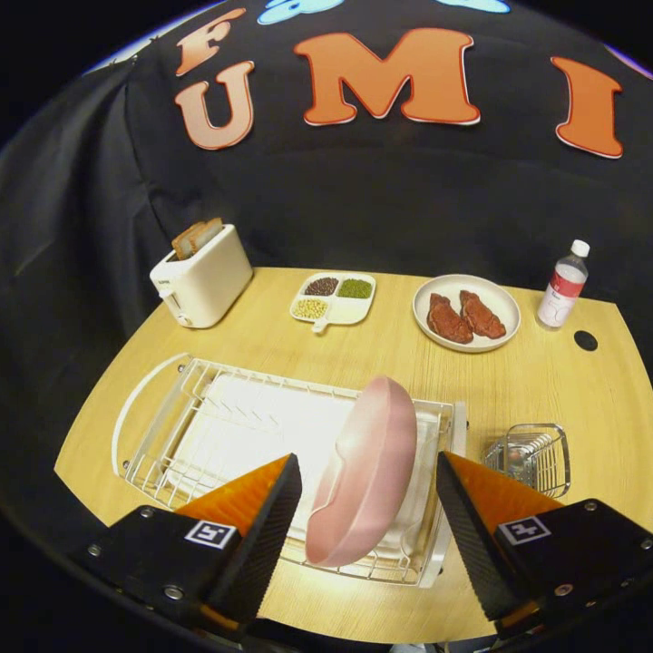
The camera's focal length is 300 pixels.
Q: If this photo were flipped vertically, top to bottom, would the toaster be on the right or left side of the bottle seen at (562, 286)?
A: left
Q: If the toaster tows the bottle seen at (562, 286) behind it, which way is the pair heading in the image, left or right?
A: left
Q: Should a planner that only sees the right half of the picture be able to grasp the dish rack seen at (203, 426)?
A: no
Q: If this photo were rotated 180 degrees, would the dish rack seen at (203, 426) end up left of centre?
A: no
